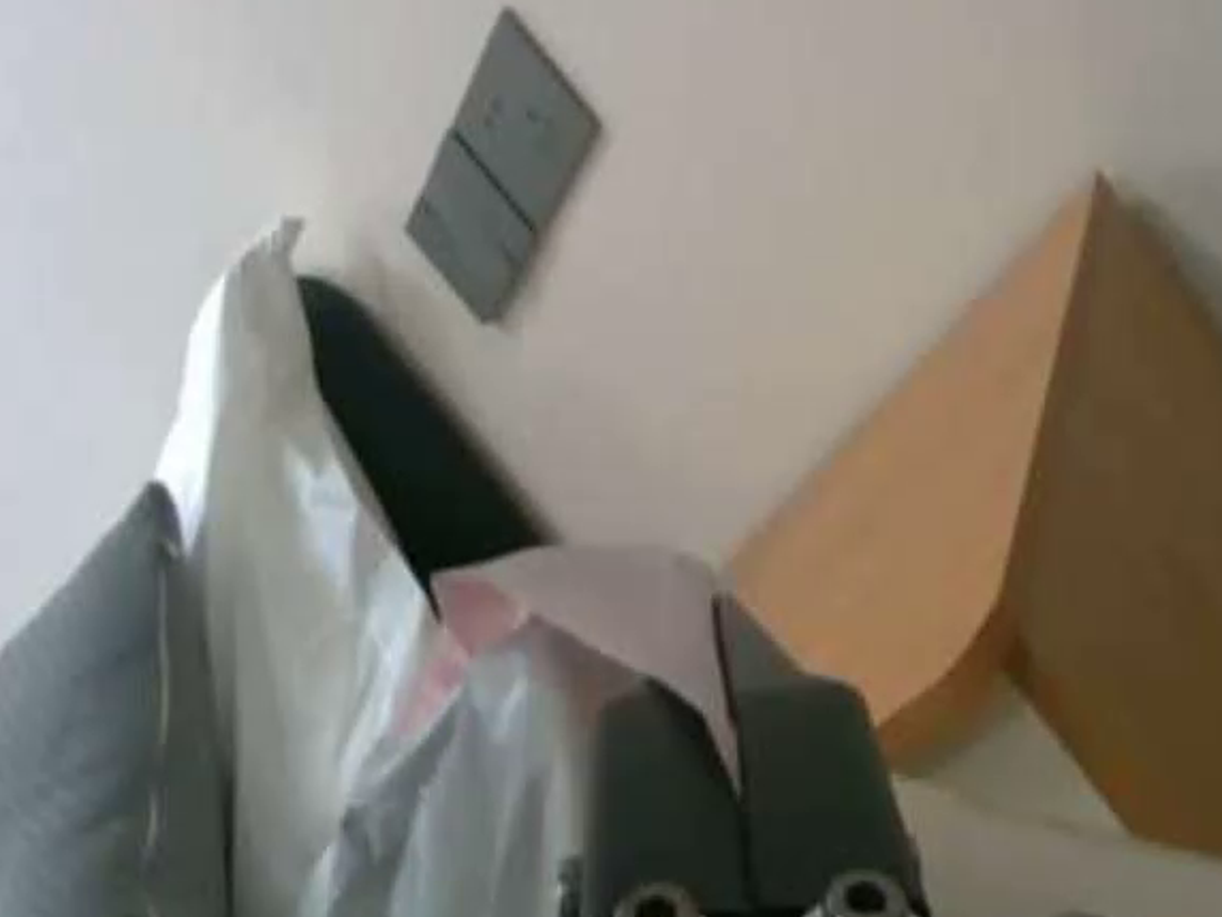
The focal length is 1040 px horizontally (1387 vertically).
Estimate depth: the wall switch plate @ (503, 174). 73.1 cm
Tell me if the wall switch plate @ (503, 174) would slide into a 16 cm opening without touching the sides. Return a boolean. true
